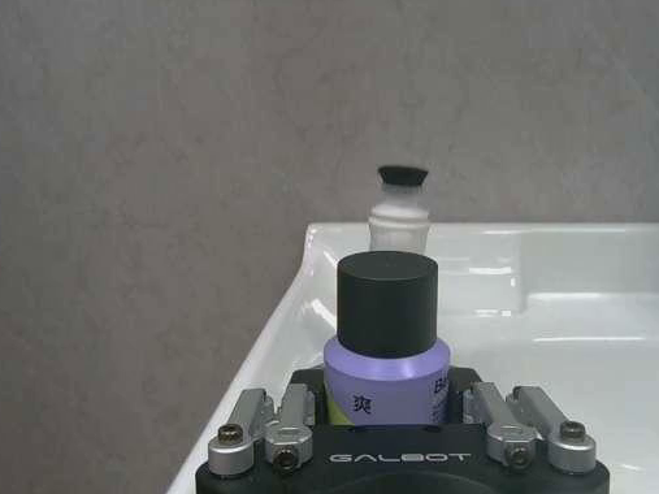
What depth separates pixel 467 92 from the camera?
0.496 metres

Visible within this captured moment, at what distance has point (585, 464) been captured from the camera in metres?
0.122

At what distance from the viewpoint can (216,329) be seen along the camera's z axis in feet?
1.954

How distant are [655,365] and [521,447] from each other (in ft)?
1.222

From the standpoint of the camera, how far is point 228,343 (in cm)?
59.9

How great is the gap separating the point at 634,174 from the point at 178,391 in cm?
56.2

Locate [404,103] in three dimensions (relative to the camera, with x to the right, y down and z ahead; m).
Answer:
(0.075, -0.142, 0.506)

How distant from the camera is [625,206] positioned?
1.656 ft

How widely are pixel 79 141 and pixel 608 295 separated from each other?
56.9cm

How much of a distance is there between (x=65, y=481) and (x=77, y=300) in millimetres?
265

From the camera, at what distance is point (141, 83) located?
0.533m

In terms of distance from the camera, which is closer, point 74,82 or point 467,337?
point 467,337

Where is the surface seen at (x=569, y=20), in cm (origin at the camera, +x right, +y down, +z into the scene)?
(22.4, -21.2, 46.8)

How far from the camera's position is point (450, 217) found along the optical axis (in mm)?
529

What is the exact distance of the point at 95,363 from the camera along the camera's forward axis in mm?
627

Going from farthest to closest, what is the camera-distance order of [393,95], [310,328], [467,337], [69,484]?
[69,484] → [393,95] → [467,337] → [310,328]

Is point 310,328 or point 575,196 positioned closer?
point 310,328

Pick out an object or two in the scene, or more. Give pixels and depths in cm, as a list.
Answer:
- black cap [387, 349]: 18.1 cm
